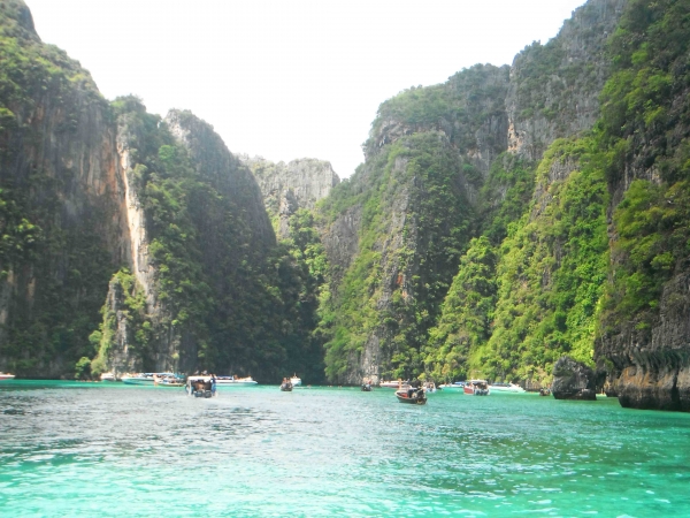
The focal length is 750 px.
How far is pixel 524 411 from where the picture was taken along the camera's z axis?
53281mm

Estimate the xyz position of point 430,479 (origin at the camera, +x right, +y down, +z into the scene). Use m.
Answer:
(2.71, 6.95, 23.55)

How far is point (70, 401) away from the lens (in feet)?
186

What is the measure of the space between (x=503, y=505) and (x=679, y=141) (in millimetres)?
40624

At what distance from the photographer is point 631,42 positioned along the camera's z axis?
65125 millimetres

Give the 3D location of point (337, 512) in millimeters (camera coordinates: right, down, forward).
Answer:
(-190, 6456, 18984)

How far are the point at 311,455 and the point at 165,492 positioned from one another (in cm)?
866

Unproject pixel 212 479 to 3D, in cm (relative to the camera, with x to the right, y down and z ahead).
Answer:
(-409, 679, 2298)

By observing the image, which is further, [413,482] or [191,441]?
[191,441]

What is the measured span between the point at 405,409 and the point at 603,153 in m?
28.1

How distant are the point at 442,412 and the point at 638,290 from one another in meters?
16.0

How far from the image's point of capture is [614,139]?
6253 cm

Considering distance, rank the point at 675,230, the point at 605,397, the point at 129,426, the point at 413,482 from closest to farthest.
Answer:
1. the point at 413,482
2. the point at 129,426
3. the point at 675,230
4. the point at 605,397

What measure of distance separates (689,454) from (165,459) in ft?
64.8

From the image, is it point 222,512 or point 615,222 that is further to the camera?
point 615,222

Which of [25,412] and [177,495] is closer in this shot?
[177,495]

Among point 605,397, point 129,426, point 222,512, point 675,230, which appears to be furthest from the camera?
point 605,397

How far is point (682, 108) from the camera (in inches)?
2079

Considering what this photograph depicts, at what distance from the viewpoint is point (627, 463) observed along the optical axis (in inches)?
1049

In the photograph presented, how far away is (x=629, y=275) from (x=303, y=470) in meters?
33.9

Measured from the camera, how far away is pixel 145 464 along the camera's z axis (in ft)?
83.5

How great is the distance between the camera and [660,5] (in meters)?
64.5

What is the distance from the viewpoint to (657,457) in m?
27.9
